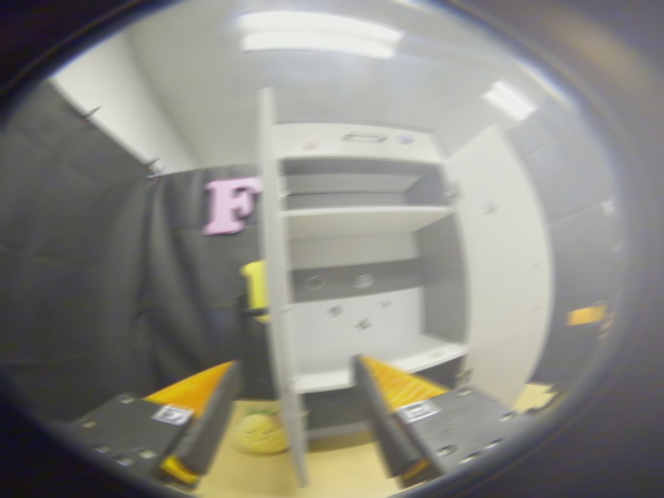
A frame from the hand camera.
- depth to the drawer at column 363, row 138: 543 millimetres
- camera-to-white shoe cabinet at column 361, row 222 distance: 584 millimetres
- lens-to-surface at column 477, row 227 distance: 475 millimetres
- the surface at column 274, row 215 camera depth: 220 millimetres
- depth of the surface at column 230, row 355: 814 millimetres
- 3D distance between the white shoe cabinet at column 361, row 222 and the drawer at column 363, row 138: 269 millimetres
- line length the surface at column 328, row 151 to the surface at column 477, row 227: 436 millimetres
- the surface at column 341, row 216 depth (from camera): 510 millimetres
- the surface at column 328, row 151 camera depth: 510 millimetres
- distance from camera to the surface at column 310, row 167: 553 millimetres
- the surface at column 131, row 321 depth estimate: 597 millimetres
